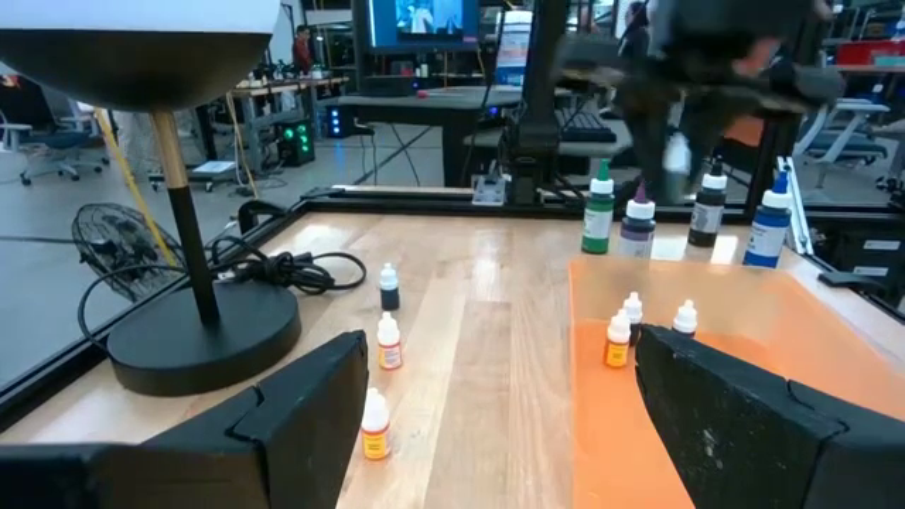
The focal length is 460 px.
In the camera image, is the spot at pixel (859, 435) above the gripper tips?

No.

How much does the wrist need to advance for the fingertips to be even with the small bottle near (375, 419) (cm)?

Still 13.8 cm.

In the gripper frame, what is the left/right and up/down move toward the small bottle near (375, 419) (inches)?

It's 2.4 in to the left and 5.4 in down.

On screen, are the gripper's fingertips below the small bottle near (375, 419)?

No.

